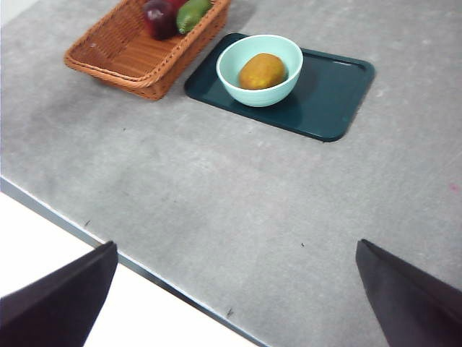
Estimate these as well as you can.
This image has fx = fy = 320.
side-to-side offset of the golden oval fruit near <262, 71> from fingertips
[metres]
The left/right displacement of the golden oval fruit near <262, 71> relative to the tool tip is 0.036 metres to the right.
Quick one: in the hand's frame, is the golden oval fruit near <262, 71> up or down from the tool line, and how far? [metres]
The up/down offset of the golden oval fruit near <262, 71> from the tool axis, in the gripper frame, is 0.039 metres up.
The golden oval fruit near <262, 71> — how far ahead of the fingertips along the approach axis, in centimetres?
The along-axis distance from the fingertips to the golden oval fruit near <262, 71> works out to 37.5 centimetres.
